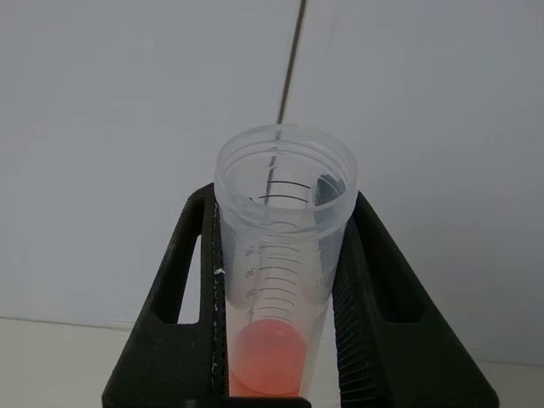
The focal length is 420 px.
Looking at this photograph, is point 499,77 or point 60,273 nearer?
point 499,77

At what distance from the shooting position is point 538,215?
0.337m

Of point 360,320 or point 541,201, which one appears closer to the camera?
point 360,320

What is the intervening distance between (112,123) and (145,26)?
6.8cm

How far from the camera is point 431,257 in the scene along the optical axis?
35.7 centimetres

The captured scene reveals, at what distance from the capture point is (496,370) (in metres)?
0.438

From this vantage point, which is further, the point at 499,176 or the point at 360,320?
the point at 499,176

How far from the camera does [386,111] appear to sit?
279mm

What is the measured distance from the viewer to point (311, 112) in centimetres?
27.6

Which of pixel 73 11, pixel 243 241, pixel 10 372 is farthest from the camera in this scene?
pixel 10 372

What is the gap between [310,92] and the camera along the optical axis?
0.268 metres

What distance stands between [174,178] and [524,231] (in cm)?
27.6

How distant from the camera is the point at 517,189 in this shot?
1.052 feet

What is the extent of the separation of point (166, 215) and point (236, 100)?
10.8cm

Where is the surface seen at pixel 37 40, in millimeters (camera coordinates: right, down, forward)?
(-139, -97, 239)

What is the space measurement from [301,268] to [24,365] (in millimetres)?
354

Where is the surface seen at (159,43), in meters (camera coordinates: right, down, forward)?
(-0.067, -0.095, 0.245)

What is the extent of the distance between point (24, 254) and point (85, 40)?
7.66 inches

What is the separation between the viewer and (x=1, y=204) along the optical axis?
11.99 inches

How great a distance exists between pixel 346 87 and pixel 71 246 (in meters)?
0.245

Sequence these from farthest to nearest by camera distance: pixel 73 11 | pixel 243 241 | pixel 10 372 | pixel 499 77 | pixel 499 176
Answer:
pixel 10 372 > pixel 499 176 > pixel 499 77 > pixel 73 11 > pixel 243 241

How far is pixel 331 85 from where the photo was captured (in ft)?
0.875

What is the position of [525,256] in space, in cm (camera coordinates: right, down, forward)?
(20.9, 4.4, 36.2)
